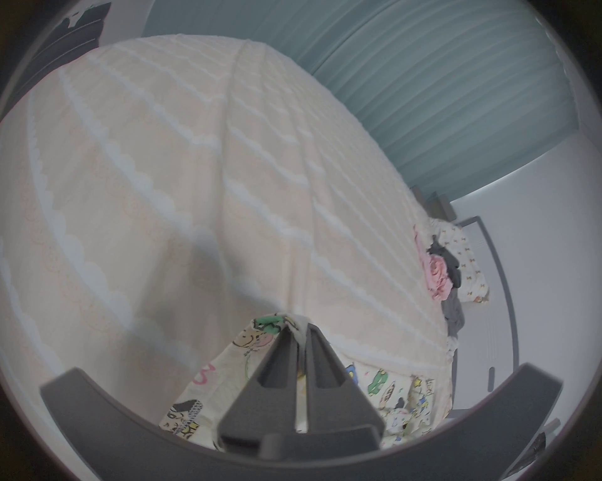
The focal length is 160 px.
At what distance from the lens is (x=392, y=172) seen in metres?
0.78

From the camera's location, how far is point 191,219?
0.380 feet

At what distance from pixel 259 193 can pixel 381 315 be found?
0.870 feet

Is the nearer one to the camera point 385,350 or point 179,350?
point 179,350

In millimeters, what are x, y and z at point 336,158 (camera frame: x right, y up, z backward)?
(84, 192, -350)

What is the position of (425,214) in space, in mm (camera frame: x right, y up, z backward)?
(952, 197, -1038)

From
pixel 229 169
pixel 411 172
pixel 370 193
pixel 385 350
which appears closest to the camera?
pixel 229 169

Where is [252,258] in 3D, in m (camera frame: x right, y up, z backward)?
(-0.043, -0.016, -0.144)

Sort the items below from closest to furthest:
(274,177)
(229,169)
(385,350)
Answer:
(229,169) < (274,177) < (385,350)

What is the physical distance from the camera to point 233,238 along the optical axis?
0.453ft

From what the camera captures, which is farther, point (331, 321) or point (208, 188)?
point (331, 321)

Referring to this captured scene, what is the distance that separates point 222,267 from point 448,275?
93.5 cm

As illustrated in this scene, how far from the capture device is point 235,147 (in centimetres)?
17.4

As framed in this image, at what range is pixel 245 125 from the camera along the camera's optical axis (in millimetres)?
198

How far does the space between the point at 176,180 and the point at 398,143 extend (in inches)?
57.41

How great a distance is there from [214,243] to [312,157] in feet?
0.77

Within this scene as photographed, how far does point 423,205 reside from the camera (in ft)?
4.27

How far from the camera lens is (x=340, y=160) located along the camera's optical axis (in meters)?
0.36

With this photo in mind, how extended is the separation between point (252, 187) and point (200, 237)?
0.271 feet

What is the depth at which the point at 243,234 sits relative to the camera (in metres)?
0.14

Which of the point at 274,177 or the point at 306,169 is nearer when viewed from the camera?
the point at 274,177

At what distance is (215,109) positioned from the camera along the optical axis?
166 millimetres

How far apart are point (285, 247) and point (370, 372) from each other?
0.20 metres
